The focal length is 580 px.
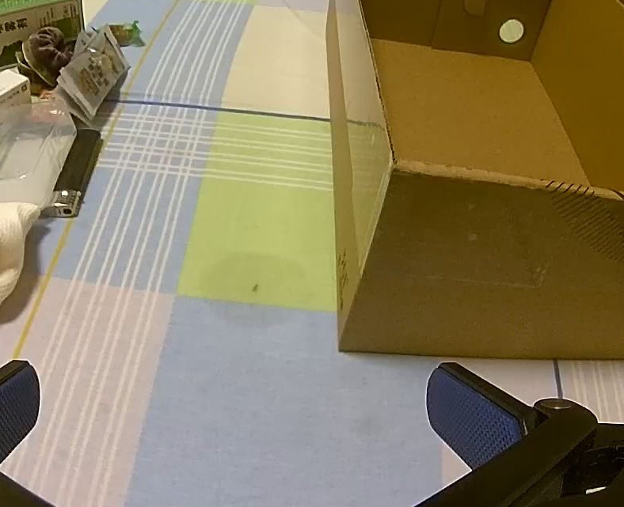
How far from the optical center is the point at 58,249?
0.335 m

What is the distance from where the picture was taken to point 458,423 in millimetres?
117

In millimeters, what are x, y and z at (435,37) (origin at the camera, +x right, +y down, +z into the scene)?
(120, -200, 524)

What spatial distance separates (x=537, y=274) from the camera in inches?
10.36

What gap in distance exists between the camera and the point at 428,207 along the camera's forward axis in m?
0.233

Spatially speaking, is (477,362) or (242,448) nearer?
(242,448)

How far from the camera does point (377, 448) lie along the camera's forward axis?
0.937 feet

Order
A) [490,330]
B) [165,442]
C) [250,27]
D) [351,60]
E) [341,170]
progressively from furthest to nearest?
[250,27] > [341,170] > [351,60] > [490,330] > [165,442]

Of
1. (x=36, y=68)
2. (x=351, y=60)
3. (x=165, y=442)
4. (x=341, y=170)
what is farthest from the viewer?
(x=36, y=68)

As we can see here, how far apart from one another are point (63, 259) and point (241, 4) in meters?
0.346

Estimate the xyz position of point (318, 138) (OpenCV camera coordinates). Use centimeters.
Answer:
(0.6, -8.5, 43.4)

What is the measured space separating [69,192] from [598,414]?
35.4 centimetres

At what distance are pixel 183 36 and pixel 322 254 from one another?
0.270 meters

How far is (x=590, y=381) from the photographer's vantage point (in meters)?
0.323

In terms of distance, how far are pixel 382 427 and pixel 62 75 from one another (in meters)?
0.315

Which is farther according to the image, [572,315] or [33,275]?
[33,275]

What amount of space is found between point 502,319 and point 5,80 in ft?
1.217

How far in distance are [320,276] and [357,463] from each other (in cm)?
11.7

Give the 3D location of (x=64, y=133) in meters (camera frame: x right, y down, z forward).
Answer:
(-0.179, -0.087, 0.398)

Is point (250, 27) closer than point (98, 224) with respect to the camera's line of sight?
No

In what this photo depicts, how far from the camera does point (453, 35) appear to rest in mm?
524

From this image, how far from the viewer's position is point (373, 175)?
0.825 feet

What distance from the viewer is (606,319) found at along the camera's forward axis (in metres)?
0.294
